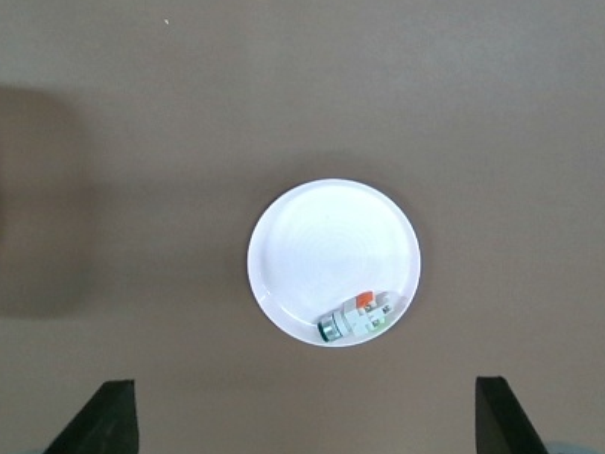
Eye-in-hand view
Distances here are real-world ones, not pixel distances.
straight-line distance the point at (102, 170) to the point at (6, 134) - 0.110m
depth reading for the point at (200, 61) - 0.606m
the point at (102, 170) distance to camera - 0.640m
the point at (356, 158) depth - 0.613m
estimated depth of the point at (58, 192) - 0.649m
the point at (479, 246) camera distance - 0.621m
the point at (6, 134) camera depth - 0.640m
